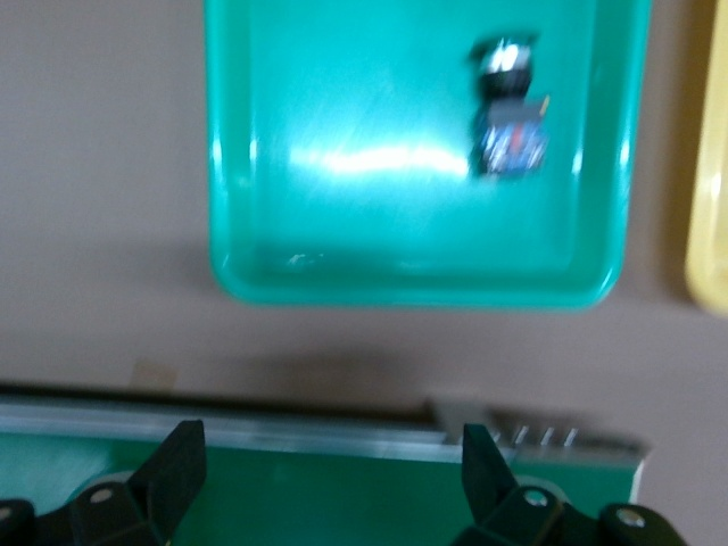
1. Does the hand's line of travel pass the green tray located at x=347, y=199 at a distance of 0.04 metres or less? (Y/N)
N.
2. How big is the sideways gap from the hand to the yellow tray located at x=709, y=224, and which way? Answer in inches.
Right 8.7 inches.
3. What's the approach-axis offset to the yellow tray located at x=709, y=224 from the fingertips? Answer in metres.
~0.109 metres.
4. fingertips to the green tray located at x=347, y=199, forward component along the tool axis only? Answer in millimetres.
~133 millimetres.
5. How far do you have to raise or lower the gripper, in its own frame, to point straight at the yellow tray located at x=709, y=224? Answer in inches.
Up 3.1 inches.
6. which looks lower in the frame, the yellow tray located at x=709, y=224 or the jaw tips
The jaw tips.
